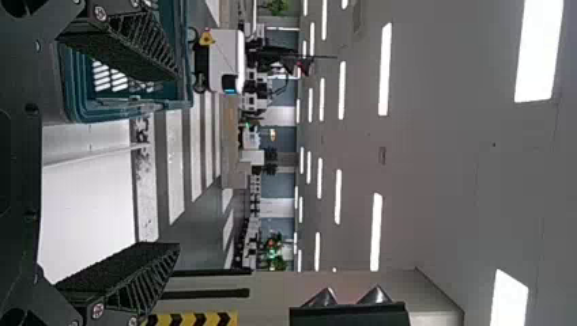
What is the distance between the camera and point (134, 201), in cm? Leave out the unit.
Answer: 227.4
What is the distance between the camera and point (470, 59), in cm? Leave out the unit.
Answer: 243.8
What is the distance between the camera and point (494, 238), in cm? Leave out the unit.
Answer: 215.5
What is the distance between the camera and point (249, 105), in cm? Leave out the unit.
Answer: 908.5
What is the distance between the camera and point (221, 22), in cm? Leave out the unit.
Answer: 612.3
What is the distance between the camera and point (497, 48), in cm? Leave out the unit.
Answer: 214.0
